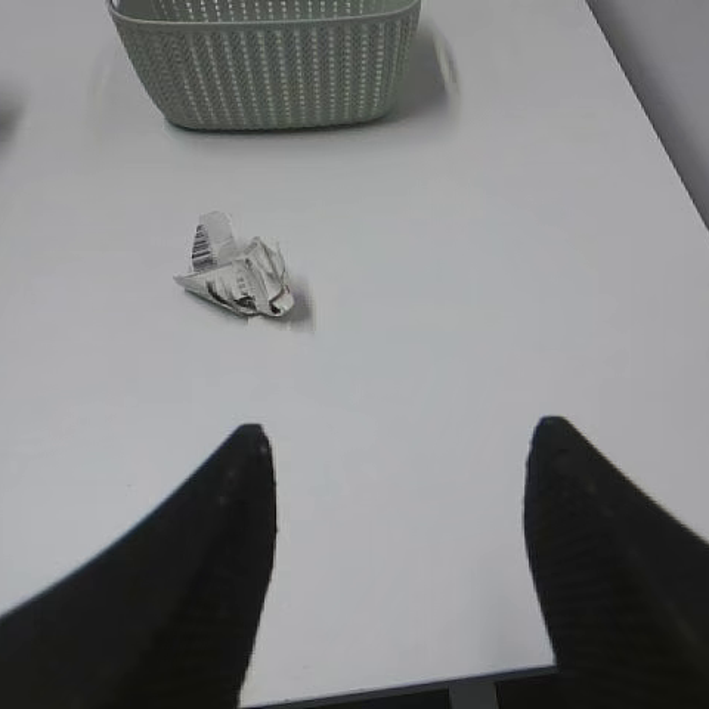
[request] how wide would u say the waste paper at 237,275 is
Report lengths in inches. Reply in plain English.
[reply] The breadth of the waste paper at 237,275 is about 1.8 inches.
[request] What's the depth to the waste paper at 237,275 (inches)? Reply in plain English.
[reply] The z-distance from the camera to the waste paper at 237,275 is 16.5 inches.
